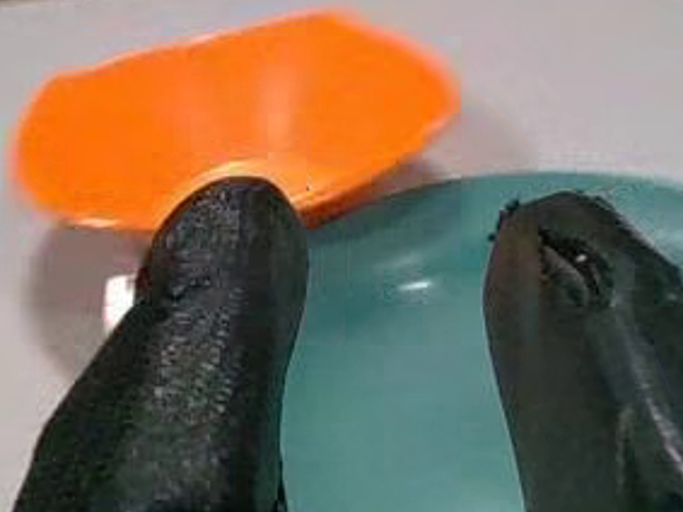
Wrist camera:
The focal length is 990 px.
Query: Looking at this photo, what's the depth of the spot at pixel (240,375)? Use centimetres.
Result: 6.8
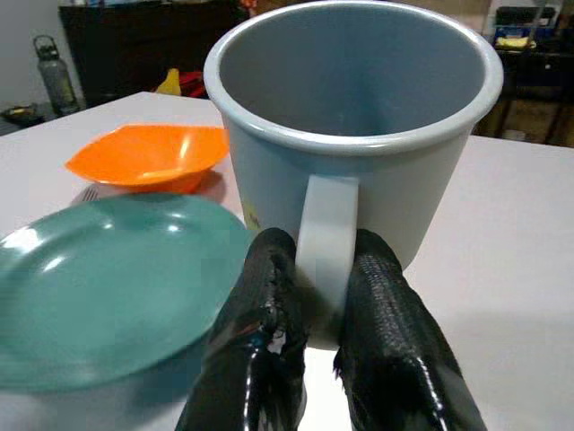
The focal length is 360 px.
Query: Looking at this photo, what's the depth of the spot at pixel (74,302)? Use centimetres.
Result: 28.5
